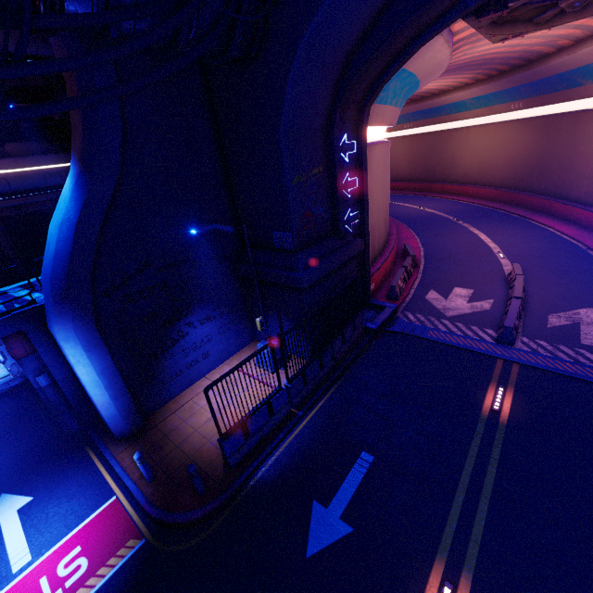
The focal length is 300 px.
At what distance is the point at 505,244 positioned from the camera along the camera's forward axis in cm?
2123

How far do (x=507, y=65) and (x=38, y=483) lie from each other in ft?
124

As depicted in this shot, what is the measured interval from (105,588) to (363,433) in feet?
23.3

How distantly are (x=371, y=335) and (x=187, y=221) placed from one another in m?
8.80

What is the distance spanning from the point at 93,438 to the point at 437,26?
57.1 ft

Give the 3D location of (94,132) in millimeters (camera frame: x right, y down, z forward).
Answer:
(-5236, -4249, 7703)

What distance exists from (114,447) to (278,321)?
6982mm

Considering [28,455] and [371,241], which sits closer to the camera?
[28,455]

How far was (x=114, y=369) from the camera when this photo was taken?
29.8ft

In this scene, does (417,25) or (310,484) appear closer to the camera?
(310,484)

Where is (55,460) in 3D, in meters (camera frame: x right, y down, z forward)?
(-7.87, 5.36, 9.66)

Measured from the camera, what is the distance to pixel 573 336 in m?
11.7

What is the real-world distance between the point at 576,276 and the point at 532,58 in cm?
1773

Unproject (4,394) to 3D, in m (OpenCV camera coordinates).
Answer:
(-9.22, 3.08, 9.35)

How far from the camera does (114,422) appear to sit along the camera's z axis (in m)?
9.56

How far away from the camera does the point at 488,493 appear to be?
23.4 feet

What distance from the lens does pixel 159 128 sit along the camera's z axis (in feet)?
29.9

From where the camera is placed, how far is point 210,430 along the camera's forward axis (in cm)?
969

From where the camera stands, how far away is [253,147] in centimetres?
987

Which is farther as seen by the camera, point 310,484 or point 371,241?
point 371,241

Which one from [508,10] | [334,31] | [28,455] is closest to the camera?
[334,31]

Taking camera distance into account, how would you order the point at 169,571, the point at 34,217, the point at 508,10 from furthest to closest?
the point at 34,217, the point at 508,10, the point at 169,571

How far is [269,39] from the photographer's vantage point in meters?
7.97
